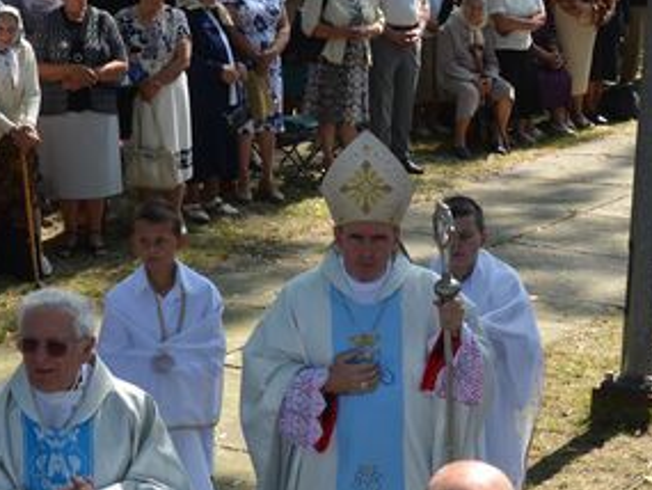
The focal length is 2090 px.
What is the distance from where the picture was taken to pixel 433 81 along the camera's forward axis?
1776 centimetres

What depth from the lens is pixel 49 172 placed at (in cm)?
1384

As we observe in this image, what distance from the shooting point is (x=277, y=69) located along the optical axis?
15.5 metres

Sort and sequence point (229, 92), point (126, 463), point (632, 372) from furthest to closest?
point (229, 92), point (632, 372), point (126, 463)

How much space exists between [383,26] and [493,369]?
899cm

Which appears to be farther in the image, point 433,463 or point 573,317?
point 573,317

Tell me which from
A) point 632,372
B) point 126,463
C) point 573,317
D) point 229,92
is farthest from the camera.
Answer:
point 229,92

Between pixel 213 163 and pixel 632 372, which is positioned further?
pixel 213 163

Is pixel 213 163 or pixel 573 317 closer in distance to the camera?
pixel 573 317

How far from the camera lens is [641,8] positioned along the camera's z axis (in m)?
20.7

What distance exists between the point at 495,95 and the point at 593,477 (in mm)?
7955

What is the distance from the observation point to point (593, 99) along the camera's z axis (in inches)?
768

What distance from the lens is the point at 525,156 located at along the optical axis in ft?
58.1

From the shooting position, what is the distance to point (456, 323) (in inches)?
267

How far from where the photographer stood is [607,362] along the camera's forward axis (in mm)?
11701

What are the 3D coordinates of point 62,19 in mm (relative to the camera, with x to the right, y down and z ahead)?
(-1709, -1462, 13712)

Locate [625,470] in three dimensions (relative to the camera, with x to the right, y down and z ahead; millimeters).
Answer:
(1434, 1077, 9970)

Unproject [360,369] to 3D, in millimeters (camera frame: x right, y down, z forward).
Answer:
(109, 394, 6613)

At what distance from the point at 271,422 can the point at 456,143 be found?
36.1ft

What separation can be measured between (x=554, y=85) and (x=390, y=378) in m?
11.8

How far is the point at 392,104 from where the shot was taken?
1647cm

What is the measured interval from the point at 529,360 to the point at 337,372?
50.8 inches
